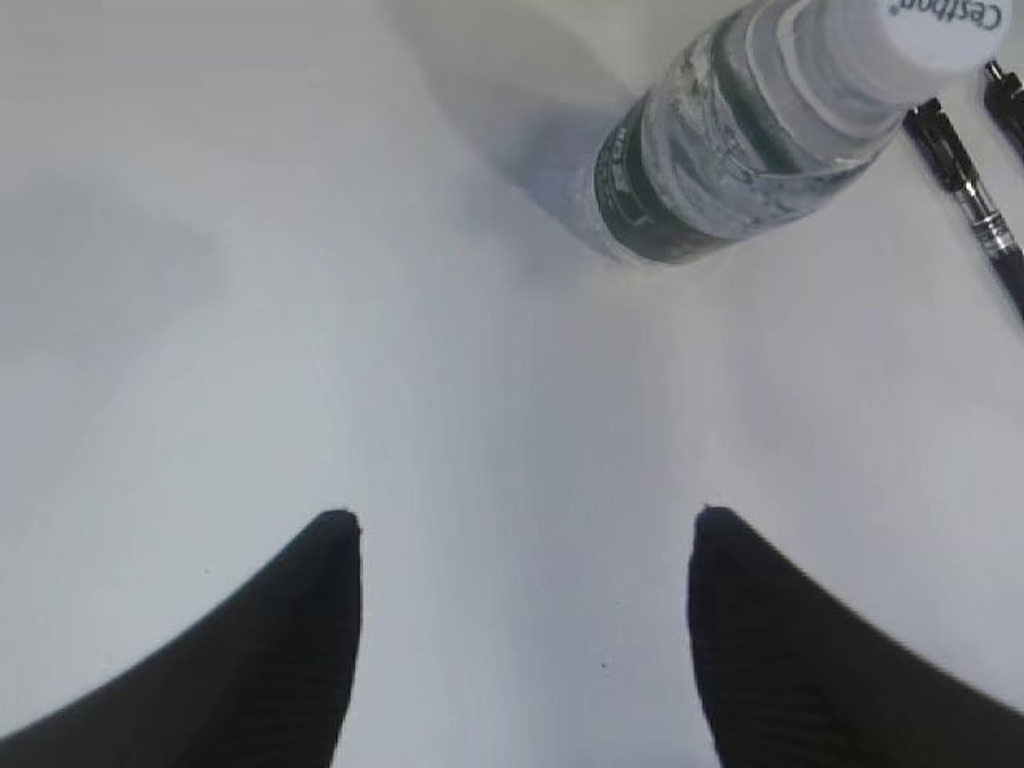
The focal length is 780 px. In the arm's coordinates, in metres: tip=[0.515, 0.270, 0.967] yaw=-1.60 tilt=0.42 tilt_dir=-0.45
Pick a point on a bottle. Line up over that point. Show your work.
Bottle: at (791, 95)
Going straight down, the gripper lands at: (433, 447)
Error right in the image ≈ 0.068 m
Error up in the image ≈ 0.092 m
Image right, in the arm's axes = (cos(yaw), sin(yaw)) = (cos(-1.60), sin(-1.60)) = (-0.029, -1.000)
Image up, in the arm's axes = (-sin(yaw), cos(yaw)) = (1.000, -0.029)
Move = error right × image right + error up × image up = 0.068 × (-0.029, -1.000) + 0.092 × (1.000, -0.029) = (0.090, -0.071) m
Target = tip + move = (0.515, 0.270) + (0.090, -0.071) = (0.605, 0.199) m
Length of the move = √(0.090² + (-0.071)²) = 0.115 m
Lined up before the move (within 0.02 m)? 0.115 ≥ 0.02, so no
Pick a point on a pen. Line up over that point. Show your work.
Pen: at (930, 127)
Going straight down, the gripper lands at: (433, 447)
Error right in the image ≈ 0.208 m
Error up in the image ≈ 0.134 m
Image right, in the arm's axes = (cos(yaw), sin(yaw)) = (cos(-1.60), sin(-1.60)) = (-0.029, -1.000)
Image up, in the arm's axes = (-sin(yaw), cos(yaw)) = (1.000, -0.029)
Move = error right × image right + error up × image up = 0.208 × (-0.029, -1.000) + 0.134 × (1.000, -0.029) = (0.128, -0.212) m
Target = tip + move = (0.515, 0.270) + (0.128, -0.212) = (0.643, 0.058) m
Length of the move = √(0.128² + (-0.212)²) = 0.248 m
Lined up before the move (within 0.02 m)? 0.248 ≥ 0.02, so no
